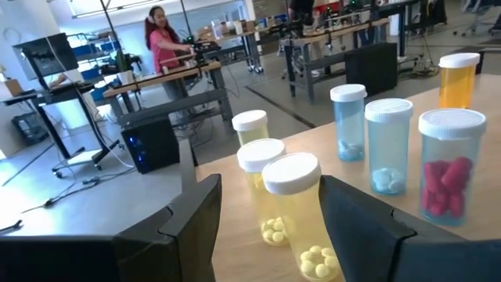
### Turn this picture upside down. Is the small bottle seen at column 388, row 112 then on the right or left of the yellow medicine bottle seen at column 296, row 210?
left

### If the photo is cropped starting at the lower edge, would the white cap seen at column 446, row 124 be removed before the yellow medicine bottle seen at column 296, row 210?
no

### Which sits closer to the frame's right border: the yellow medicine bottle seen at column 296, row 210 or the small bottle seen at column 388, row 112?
the small bottle

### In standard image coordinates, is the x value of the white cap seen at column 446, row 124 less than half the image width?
no

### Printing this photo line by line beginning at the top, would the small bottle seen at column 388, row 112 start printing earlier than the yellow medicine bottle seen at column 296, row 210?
yes

